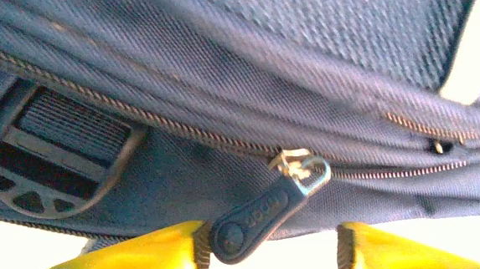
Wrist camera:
1. Suppose the black strap buckle at pixel [65, 150] stays put and the zip at pixel [211, 139] gets nudged toward it. Seen from the camera, does the zip at pixel [211, 139] slide right or left?
left
2. If the black strap buckle at pixel [65, 150] had been mistakenly moved to exactly where the zip at pixel [211, 139] is, which way would it need to go back in the image, left or right?
left
